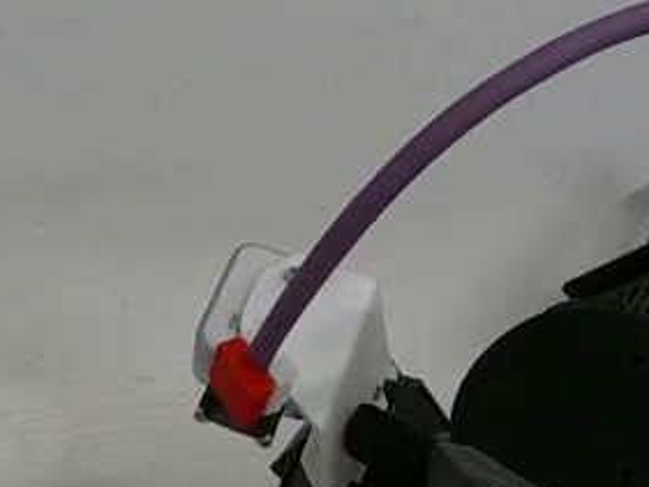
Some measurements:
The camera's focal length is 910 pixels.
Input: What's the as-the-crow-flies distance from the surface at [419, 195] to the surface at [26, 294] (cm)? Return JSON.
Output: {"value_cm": 27.9}
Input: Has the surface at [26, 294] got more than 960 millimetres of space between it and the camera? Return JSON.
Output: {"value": false}
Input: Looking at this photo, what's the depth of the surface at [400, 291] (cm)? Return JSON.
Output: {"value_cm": 59.1}
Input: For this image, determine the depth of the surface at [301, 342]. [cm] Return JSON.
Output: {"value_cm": 25.9}
